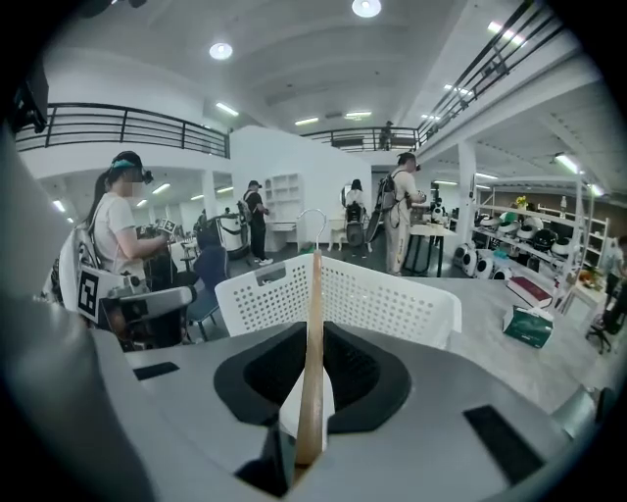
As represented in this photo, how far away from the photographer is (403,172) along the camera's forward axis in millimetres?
1504

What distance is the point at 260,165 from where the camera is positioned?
3.58m

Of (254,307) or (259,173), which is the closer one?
(254,307)

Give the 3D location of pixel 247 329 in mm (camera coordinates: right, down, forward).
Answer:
(-151, 184, 296)

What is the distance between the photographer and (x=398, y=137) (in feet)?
12.98

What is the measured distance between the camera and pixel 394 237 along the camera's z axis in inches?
66.54

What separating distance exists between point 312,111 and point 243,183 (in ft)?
16.72

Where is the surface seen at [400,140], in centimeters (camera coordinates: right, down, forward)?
(296.2, -371.8, 398.0)

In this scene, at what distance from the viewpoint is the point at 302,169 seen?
3.35 meters

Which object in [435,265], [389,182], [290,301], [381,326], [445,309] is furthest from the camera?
[435,265]

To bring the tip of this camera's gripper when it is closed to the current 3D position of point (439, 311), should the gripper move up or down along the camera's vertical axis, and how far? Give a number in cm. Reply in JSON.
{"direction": "down", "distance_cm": 5.1}

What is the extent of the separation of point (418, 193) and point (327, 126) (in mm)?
7792

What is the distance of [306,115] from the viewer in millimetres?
5643

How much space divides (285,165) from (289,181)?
49.1 cm

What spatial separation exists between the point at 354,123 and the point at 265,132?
5537mm

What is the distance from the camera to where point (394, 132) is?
13.098 ft

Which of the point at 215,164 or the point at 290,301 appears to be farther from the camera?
the point at 215,164

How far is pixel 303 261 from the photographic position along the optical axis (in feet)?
1.32

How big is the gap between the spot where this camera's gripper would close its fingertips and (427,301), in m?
0.23

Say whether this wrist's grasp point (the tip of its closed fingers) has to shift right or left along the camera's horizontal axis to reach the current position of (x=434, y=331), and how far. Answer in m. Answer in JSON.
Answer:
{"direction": "right", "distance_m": 0.221}

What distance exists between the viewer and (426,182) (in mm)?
4647

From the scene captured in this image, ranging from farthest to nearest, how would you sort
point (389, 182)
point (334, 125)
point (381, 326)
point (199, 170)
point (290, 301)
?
point (334, 125) > point (199, 170) > point (389, 182) > point (290, 301) > point (381, 326)

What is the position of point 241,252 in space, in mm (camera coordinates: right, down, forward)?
(-1778, 84, 3430)

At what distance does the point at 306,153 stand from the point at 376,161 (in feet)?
7.96

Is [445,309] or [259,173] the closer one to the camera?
[445,309]

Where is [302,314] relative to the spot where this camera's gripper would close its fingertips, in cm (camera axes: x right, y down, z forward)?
(-2.7, 14.1, 31.2)

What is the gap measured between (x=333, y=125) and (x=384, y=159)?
4500 millimetres
